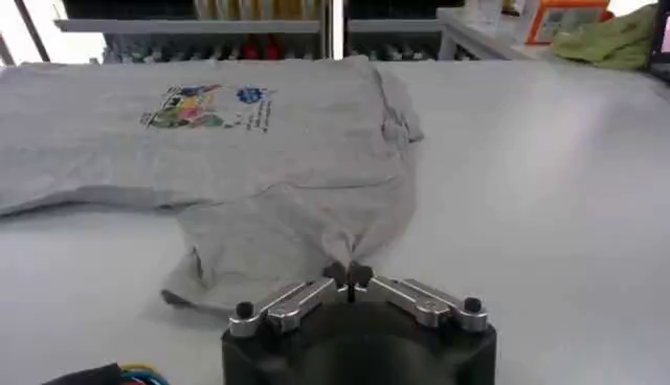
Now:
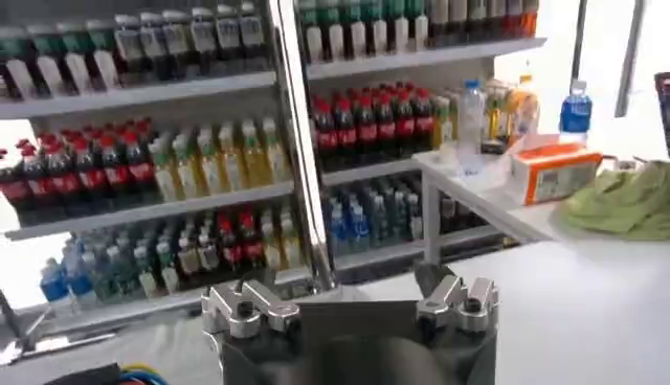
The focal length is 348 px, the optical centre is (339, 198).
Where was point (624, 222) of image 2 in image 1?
[601, 50]
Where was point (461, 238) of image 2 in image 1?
hidden
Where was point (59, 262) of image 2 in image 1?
[100, 62]
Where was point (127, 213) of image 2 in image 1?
[162, 24]
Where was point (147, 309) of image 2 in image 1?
hidden
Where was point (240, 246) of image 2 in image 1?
hidden
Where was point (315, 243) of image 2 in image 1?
hidden
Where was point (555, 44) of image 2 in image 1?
out of view
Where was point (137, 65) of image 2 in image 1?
out of view
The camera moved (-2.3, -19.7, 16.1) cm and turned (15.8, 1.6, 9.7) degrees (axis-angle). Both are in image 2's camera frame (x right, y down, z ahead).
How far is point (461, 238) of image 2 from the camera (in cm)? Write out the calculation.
Match in image 1: hidden, so can't triangulate
Depth by eye ≈ 134.3 cm
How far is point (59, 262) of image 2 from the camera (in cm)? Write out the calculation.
Match in image 1: (100, 62)
Lens distortion: small
Corrected for the turn = (100, 62) rotated by (-15.8, -1.6, -9.7) degrees = (87, 203)
Disparity in y = 203 − 262 = -59 px
Pixels from centre = 203 − 198 = 5 px
Depth = (focal length × move down − pixels from centre × move ahead) / disparity = (348 × (-19.7) − 5 × 16.1) / (-59) = (-6855.6 − 80.5) / (-59) = -6936.1 / (-59) = 117.6 cm
